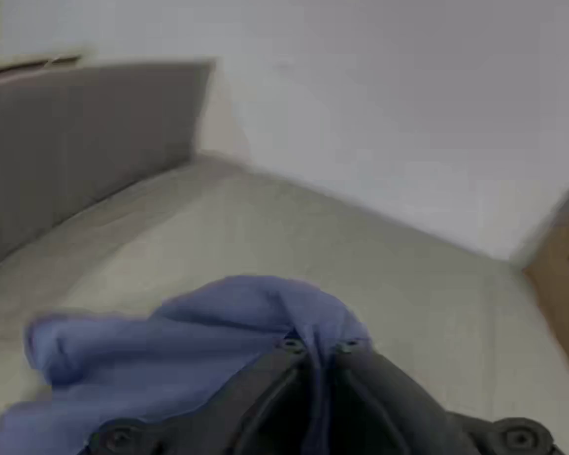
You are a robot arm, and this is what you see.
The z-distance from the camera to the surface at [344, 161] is 979 mm.
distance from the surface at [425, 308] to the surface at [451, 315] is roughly 85 mm
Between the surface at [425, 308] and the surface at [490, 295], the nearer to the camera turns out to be the surface at [425, 308].
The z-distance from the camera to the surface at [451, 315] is 619 mm.
